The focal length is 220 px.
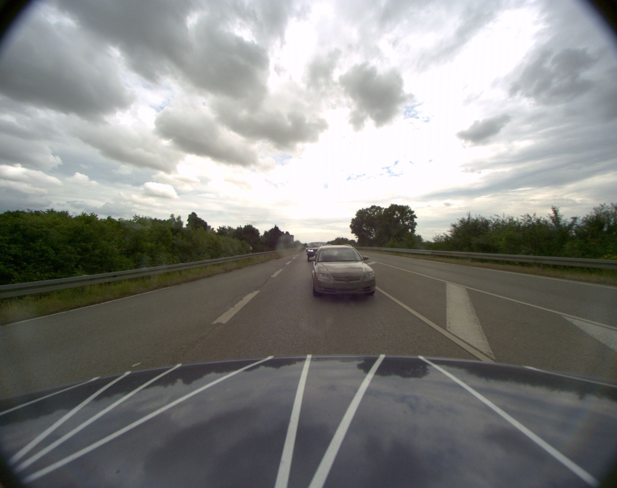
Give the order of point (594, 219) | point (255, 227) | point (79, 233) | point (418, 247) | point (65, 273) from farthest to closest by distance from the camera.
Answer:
point (255, 227) > point (418, 247) > point (79, 233) > point (65, 273) > point (594, 219)

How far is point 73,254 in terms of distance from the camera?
40.8 ft

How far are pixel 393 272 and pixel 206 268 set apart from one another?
10563 mm

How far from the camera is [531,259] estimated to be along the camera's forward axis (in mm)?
9600

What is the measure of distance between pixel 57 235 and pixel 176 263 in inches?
428

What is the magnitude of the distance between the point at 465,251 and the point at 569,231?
17.7ft

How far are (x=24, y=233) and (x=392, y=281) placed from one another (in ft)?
61.5

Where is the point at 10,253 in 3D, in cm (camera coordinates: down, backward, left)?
(35, -1022, 1410)

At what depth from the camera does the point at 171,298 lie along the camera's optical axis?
7.16 meters

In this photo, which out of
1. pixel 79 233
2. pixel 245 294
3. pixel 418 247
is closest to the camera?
pixel 245 294

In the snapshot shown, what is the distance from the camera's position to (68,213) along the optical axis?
150 ft

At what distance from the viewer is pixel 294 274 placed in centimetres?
1152

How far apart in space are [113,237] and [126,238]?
143 cm

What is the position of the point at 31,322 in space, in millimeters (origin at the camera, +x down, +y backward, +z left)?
(1778, -5051, 6494)

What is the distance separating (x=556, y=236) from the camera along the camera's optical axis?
10850mm

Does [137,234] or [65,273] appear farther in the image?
[137,234]

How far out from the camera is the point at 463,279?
8.85m

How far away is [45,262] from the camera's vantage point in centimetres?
1176

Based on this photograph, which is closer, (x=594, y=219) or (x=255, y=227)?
(x=594, y=219)

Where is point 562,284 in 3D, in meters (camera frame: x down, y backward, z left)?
(1.31, -7.44, -8.69)

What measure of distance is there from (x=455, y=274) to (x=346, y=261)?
631 cm

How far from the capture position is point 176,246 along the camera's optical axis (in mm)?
22869

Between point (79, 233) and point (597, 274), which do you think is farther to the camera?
point (79, 233)
